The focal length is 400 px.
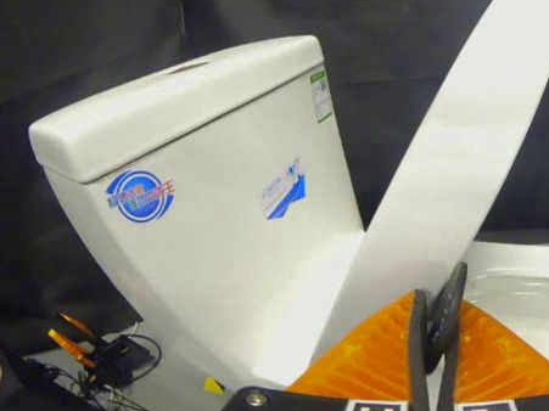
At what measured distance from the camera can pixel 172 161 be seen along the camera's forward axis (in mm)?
282

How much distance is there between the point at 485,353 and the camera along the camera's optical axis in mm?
97

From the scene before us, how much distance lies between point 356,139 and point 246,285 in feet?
2.47

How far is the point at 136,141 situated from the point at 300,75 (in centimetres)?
21.8

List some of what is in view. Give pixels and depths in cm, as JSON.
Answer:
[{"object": "white tank", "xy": [197, 187], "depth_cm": 30.5}]

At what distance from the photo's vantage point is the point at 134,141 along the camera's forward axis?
0.828ft

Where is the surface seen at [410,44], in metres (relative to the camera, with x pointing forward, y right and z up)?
(0.846, 0.311, 0.446)

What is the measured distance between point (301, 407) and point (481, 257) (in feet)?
1.53

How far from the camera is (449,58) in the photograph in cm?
82.2

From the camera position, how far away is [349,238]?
519mm

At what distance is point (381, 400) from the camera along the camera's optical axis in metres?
0.09

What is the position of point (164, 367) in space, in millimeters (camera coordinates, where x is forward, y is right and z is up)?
(864, -304, -442)

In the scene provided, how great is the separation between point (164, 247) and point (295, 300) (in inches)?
7.20

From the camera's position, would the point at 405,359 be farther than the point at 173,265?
No

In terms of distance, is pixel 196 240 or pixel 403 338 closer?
pixel 403 338

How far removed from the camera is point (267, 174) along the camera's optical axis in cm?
37.2

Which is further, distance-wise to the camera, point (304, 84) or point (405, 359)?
point (304, 84)

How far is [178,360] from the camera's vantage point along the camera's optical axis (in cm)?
88.0
